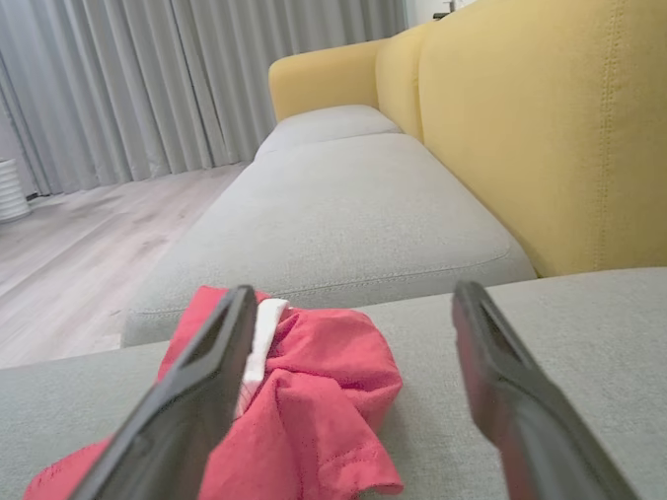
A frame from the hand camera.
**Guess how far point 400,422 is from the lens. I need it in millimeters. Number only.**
288

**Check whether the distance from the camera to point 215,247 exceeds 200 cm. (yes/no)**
No.

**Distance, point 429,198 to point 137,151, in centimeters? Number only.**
334.7

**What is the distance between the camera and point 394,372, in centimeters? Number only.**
25.1

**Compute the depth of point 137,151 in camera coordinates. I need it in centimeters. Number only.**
365.5

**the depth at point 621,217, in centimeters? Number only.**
54.8

